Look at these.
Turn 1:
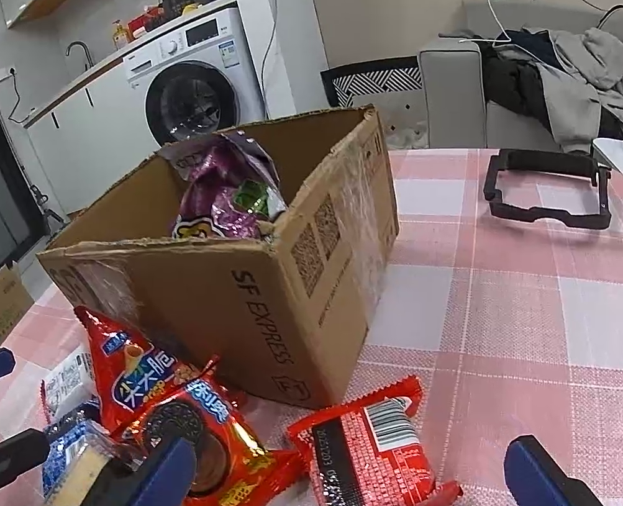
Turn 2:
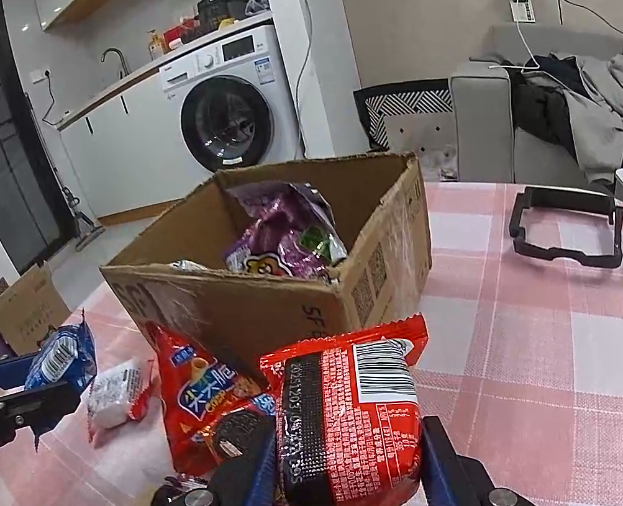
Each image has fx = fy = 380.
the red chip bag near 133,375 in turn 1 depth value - 0.191 m.
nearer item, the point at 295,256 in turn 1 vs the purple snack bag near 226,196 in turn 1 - The point at 295,256 in turn 1.
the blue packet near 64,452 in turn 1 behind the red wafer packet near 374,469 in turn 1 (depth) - 0.048 m.
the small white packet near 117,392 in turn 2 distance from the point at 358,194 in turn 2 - 0.273 m.
